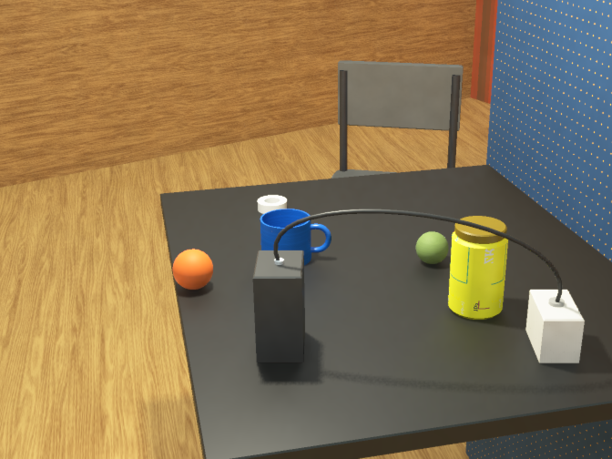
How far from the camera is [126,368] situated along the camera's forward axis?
274.0cm

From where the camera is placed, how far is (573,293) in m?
1.394

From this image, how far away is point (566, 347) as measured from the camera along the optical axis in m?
1.191

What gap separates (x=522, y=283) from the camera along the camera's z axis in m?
1.430

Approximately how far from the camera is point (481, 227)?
113.9 cm

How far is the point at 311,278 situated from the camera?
1.461 meters

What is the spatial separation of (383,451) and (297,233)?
0.500 metres

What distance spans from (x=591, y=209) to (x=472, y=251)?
39.3cm

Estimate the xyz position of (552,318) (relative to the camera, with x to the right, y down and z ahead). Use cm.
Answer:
(33.9, 12.2, 117.8)

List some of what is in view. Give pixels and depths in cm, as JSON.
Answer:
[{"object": "jar", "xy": [477, 269], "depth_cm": 128.1}, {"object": "ball", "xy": [432, 248], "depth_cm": 147.1}]

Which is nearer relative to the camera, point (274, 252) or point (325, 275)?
point (274, 252)

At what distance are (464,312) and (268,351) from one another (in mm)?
319

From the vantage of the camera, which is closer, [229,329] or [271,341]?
[271,341]

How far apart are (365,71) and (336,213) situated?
182.8 centimetres

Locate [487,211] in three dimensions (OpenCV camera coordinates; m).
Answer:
(0.365, -0.036, 1.721)

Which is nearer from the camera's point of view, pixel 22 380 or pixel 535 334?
pixel 535 334

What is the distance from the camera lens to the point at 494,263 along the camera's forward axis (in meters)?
1.280

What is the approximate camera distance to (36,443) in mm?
2393
